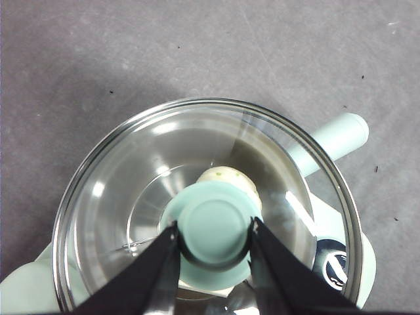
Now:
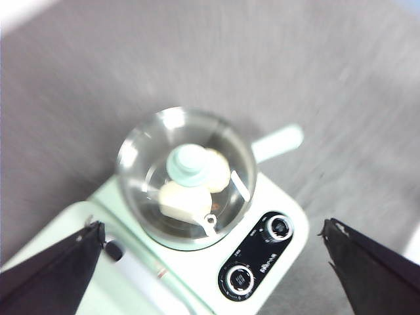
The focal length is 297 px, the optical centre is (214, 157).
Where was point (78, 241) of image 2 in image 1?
on the gripper
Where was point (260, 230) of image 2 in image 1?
hidden
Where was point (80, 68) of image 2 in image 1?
[21, 40]
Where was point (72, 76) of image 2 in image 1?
[11, 53]
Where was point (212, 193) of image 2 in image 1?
hidden
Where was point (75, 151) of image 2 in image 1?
[23, 164]
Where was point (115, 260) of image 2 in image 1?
out of view
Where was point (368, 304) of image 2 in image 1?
on the gripper
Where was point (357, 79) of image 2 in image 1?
[410, 27]
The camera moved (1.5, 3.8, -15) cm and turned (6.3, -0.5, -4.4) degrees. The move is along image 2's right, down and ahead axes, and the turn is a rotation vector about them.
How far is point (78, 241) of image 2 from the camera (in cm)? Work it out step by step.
Same point in image 1: it moves with the camera, so can't triangulate
Depth ≈ 10.3 cm
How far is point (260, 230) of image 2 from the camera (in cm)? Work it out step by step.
Same point in image 1: hidden, so can't triangulate
Depth ≈ 40.2 cm
